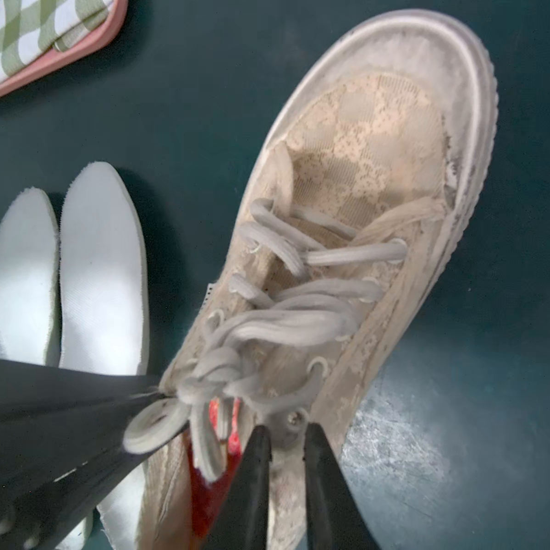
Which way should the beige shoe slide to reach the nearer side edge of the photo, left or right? right
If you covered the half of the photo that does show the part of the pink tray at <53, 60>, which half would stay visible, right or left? right
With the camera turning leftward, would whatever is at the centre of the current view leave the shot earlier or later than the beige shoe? later
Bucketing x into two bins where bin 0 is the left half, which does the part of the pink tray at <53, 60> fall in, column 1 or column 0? column 0
